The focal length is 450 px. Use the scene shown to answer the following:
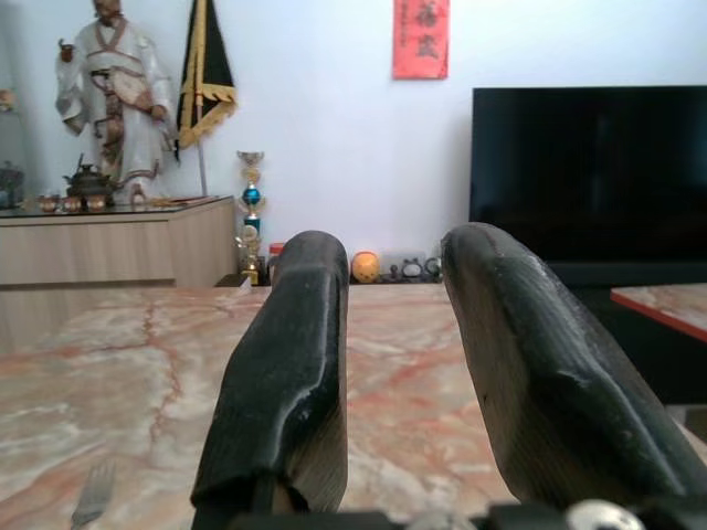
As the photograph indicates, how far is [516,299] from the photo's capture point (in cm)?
6.7

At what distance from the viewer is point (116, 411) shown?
19.62 inches

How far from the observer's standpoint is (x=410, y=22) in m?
1.531

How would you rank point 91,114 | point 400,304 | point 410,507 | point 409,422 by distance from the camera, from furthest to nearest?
point 91,114, point 400,304, point 409,422, point 410,507

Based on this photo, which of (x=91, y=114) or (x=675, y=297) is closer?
(x=675, y=297)

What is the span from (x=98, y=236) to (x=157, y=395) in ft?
2.327

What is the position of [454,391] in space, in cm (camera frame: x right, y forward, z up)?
(12.4, 52.7, -16.2)

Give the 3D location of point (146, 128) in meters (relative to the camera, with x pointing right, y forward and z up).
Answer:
(-0.626, 1.359, 0.389)

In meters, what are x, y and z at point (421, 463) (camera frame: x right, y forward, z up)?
(0.064, 0.399, -0.188)

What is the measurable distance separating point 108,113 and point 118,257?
493 millimetres

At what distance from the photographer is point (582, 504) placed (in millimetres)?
73

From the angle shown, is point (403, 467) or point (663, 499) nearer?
point (663, 499)

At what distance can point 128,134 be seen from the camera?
4.380ft

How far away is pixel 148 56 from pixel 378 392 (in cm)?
132.7

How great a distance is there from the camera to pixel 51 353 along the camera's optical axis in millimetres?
664

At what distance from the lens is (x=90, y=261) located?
1101mm

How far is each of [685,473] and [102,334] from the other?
83.3 cm

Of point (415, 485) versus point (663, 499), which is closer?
point (663, 499)

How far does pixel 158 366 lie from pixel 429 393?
0.371 meters

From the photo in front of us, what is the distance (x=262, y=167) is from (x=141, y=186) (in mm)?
430

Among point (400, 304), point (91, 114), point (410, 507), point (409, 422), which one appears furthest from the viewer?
point (91, 114)

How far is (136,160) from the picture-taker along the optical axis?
1.352m

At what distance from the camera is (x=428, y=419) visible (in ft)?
1.544
